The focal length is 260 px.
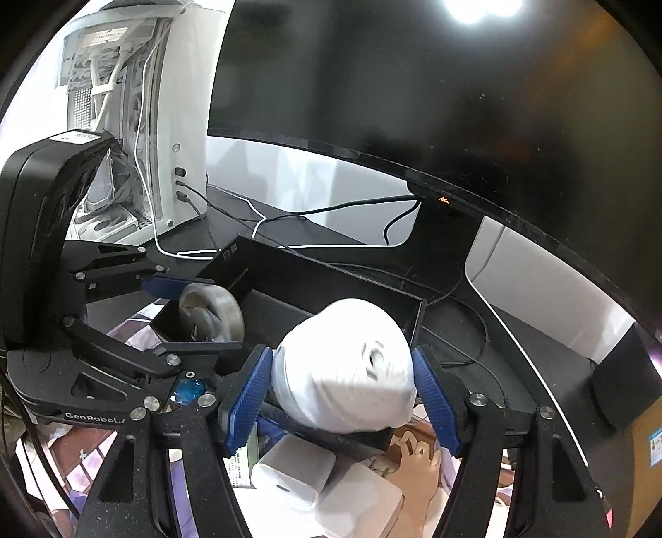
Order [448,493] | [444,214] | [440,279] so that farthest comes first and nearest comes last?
1. [440,279]
2. [444,214]
3. [448,493]

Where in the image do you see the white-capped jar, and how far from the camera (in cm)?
(346, 363), 10.4 cm

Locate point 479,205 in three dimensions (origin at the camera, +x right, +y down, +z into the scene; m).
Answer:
(0.101, -0.060, 0.162)

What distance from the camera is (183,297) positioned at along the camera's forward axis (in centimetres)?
15.1

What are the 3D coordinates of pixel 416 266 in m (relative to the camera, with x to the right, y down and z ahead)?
(0.109, -0.030, 0.369)

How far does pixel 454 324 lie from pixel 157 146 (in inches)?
19.80

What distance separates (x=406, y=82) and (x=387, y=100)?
0.023m

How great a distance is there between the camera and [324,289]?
23.5 centimetres

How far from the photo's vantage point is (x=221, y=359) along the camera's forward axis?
127 mm

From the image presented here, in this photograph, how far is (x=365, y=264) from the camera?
0.379 m

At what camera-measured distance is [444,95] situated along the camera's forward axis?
13.3 cm

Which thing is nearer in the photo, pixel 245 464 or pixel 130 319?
pixel 245 464

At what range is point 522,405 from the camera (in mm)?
218

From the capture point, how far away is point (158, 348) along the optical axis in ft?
0.317

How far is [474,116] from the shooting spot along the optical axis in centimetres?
13.1

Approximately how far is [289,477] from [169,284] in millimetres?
146

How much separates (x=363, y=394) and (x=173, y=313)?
0.501 ft
